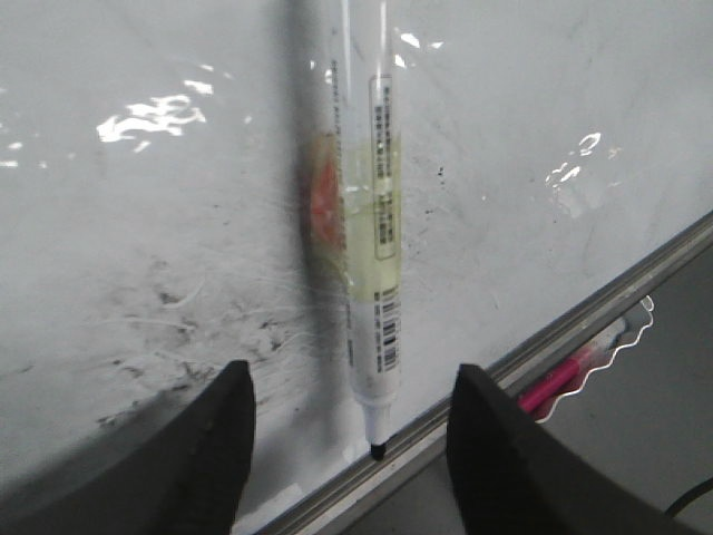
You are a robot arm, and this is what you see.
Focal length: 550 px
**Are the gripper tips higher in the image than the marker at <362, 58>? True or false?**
False

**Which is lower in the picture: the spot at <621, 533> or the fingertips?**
The spot at <621, 533>

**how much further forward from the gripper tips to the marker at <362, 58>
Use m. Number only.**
0.042

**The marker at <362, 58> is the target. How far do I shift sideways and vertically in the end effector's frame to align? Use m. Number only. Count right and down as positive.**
[0.002, -0.067]

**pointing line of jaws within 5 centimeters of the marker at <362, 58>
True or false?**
False

